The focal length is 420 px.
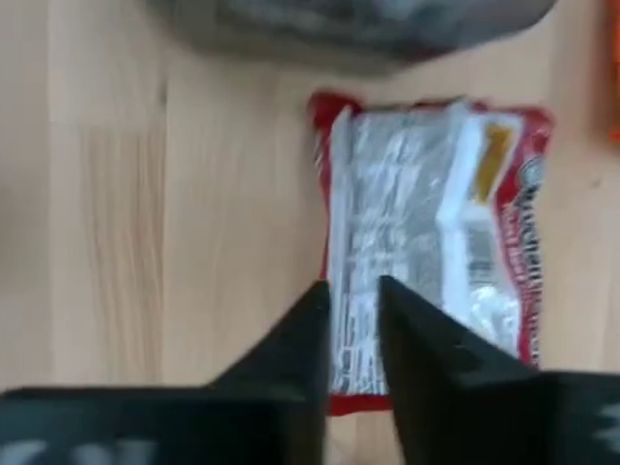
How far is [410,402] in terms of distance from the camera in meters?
0.079

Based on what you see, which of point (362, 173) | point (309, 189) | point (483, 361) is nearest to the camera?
point (483, 361)

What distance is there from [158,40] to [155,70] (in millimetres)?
13

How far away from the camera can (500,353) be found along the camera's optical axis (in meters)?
0.068

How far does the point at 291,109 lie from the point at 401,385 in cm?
14.0

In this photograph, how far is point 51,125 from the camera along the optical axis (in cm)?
17.5

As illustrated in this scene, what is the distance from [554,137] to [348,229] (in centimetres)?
13.1

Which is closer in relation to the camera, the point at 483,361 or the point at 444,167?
the point at 483,361

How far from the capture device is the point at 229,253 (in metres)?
0.191

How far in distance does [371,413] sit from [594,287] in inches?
5.58

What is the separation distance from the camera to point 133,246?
184mm

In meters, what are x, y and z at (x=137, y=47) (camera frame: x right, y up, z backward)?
(-0.074, 0.079, -0.177)

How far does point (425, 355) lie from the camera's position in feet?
0.232

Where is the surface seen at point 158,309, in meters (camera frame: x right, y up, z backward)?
(-0.069, -0.035, -0.188)

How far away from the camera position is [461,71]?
0.202 metres

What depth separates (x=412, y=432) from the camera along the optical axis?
7.8 centimetres

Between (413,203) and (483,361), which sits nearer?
(483,361)
